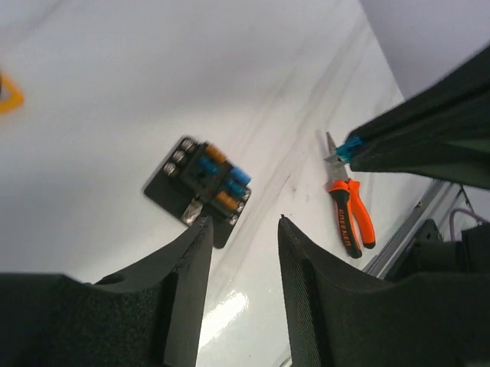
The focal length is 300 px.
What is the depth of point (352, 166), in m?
0.142
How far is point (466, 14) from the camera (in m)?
0.527
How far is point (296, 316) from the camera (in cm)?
8.7
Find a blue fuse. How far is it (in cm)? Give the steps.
Position in the image: (242, 177)
Endpoints: (233, 169), (248, 183)
Size in pixels = √((248 − 233)² + (183 − 169)²) = 21 px
True size ≈ 1.9 cm
Distance from the camera = focal length × true size ÷ size in pixels = 300 × 1.9 ÷ 21 = 27.1 cm
